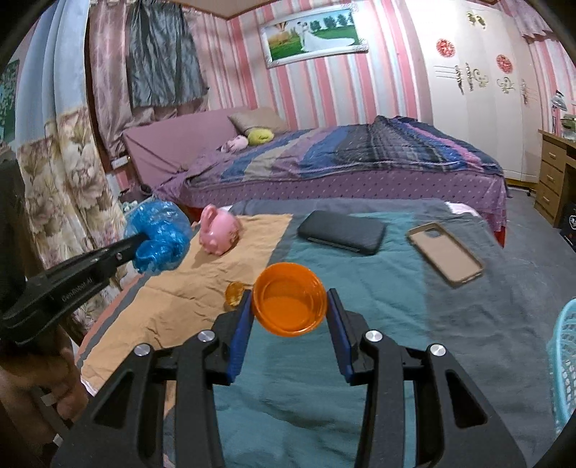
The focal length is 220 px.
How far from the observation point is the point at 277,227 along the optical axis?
447 millimetres

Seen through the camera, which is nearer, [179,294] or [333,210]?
[179,294]

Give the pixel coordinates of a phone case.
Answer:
(446, 252)

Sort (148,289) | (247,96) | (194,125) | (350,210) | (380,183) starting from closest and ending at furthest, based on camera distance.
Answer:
1. (148,289)
2. (350,210)
3. (380,183)
4. (194,125)
5. (247,96)

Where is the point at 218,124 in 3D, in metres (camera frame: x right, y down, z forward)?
(-0.761, -1.209, 2.101)

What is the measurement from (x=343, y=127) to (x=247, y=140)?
102.2 cm

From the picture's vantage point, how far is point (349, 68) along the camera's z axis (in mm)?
2010

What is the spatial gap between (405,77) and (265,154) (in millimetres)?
2115

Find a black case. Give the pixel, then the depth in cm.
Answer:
[342, 230], 37.5 cm

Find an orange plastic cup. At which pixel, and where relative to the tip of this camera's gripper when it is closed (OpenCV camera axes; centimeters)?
(290,299), offset (0.0, -0.4, -1.9)

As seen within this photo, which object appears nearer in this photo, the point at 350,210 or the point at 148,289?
the point at 148,289

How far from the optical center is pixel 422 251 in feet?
0.979

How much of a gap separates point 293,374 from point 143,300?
0.983 feet

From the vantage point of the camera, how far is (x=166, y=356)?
0.067 metres

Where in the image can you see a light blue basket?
[565, 360]

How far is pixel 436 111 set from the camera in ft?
4.897

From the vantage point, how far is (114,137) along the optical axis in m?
1.144

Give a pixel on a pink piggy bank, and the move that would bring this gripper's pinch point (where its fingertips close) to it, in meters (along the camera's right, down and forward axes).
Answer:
(220, 230), offset (-0.128, -0.047, 0.270)

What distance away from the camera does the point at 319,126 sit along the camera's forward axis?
100.85 inches

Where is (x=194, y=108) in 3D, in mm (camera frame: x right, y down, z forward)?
(-960, -1297, 1838)

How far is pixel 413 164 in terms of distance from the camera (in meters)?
0.749

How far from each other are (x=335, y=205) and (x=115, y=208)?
59.5cm

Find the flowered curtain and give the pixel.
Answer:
[68,180]
